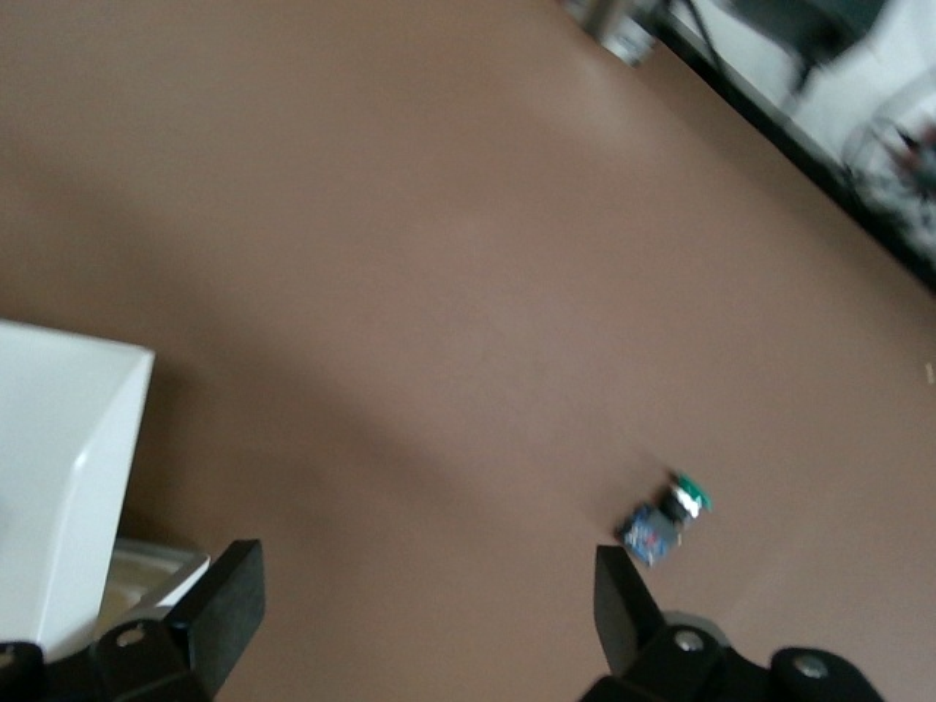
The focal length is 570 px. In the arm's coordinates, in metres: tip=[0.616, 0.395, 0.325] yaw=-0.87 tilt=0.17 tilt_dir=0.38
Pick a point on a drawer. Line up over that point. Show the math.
Drawer: at (60, 483)
Spot straight below the gripper: (435, 440)
Offset right in the image ~ -0.222 m
Offset up in the image ~ -0.006 m
Image right, in the arm's axes = (cos(yaw), sin(yaw)) = (cos(-0.87), sin(-0.87)) = (0.645, -0.764)
Image up, in the arm's axes = (-sin(yaw), cos(yaw)) = (0.764, 0.645)
Move = offset right * image right + offset up * image up = -0.222 * (0.645, -0.764) + (-0.006) * (0.764, 0.645) = (-0.148, 0.166) m
New position = tip + move = (0.616, 0.395) + (-0.148, 0.166) = (0.468, 0.561) m
Distance to move = sqrt((-0.148)**2 + 0.166**2) = 0.222 m
Lined up before moving (within 0.02 m)? 0.222 >= 0.02, so no
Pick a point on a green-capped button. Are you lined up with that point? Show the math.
Green-capped button: at (664, 521)
Spot straight below the gripper: (435, 440)
Offset right in the image ~ 0.191 m
Offset up in the image ~ -0.070 m
Image right, in the arm's axes = (cos(yaw), sin(yaw)) = (cos(-0.87), sin(-0.87)) = (0.645, -0.764)
Image up, in the arm's axes = (-sin(yaw), cos(yaw)) = (0.764, 0.645)
Move = offset right * image right + offset up * image up = 0.191 * (0.645, -0.764) + (-0.070) * (0.764, 0.645) = (0.070, -0.191) m
New position = tip + move = (0.616, 0.395) + (0.070, -0.191) = (0.686, 0.204) m
Distance to move = sqrt(0.070**2 + (-0.191)**2) = 0.203 m
Lined up (within 0.02 m)? 0.203 >= 0.02, so no
